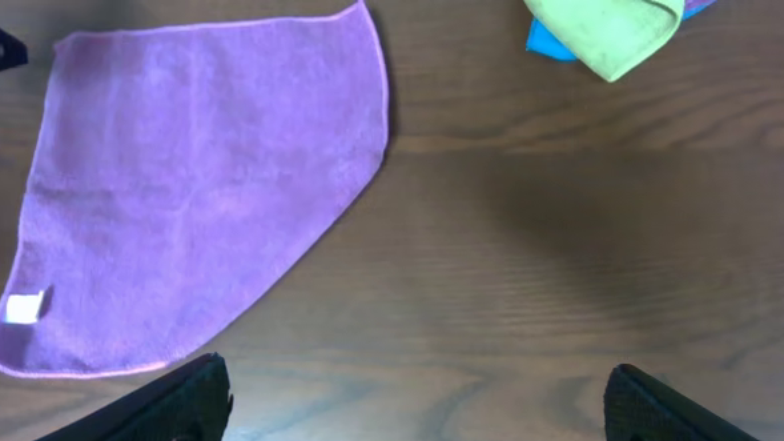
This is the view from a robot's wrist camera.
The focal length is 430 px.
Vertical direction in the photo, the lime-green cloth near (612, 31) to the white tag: down.
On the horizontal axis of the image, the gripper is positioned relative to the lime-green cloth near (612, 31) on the left.
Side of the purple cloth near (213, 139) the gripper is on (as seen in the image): right
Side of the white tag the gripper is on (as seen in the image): right
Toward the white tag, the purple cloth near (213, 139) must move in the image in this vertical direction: down.
